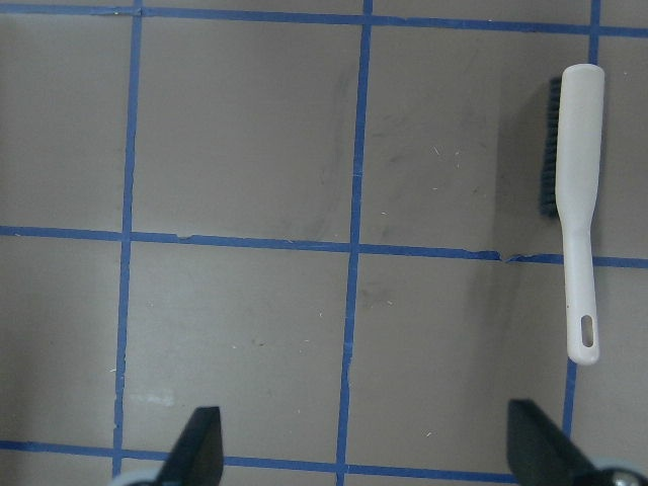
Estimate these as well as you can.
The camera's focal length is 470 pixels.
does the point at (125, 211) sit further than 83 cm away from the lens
no
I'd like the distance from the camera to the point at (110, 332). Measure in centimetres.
50.7 cm
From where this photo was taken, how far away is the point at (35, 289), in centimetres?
50.9 cm
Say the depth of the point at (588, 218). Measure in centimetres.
44.0 cm
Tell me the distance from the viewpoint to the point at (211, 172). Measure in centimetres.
49.8 cm
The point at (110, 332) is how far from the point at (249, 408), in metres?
0.171 m
